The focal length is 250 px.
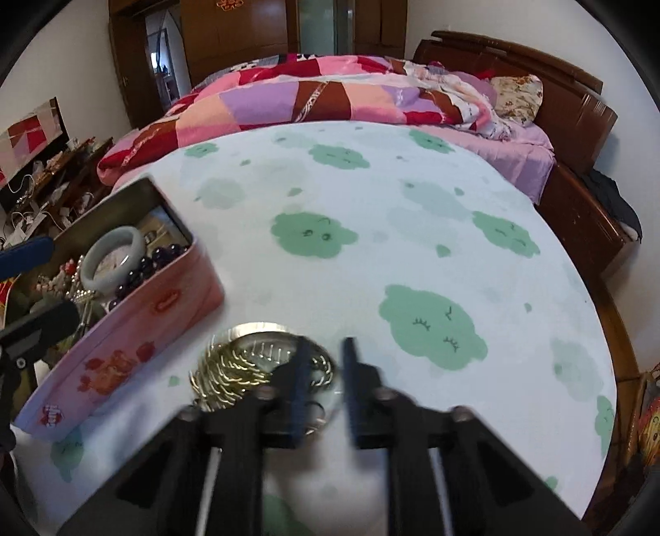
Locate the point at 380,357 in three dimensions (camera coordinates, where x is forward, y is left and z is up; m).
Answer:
(0.127, -0.031, -0.040)

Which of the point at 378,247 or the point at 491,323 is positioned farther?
the point at 378,247

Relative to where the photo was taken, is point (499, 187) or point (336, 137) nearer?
point (499, 187)

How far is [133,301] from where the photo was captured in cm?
10.0

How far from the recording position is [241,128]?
2.090 feet

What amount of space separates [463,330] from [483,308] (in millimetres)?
24

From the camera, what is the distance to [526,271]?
150 mm

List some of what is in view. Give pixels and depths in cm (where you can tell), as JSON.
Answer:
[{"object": "silver bangle", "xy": [247, 363]}, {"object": "open pink tin", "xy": [136, 337], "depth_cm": 11.0}]

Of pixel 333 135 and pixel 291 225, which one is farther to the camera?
pixel 333 135

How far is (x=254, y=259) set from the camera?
17.2 centimetres

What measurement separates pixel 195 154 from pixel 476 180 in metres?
0.345

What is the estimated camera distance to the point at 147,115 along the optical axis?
2290 mm

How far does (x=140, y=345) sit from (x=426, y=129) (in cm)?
94.9

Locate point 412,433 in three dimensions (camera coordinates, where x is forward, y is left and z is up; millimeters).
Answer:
(60, -26, -44)

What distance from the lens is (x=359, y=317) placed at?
0.466ft

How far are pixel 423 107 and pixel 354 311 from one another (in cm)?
95.1

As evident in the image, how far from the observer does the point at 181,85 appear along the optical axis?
9.347 feet

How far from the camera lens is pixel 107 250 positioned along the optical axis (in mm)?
177
